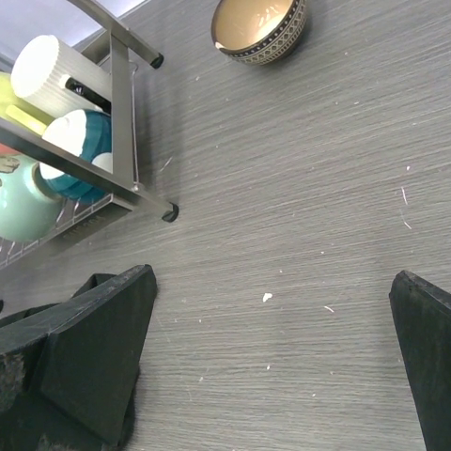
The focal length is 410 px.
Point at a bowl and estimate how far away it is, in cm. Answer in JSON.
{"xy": [257, 25], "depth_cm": 41.0}
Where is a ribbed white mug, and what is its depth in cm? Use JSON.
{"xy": [50, 66], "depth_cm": 46.1}
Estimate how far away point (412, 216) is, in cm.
32.9
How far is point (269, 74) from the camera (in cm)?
46.4
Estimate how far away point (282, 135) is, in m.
0.427
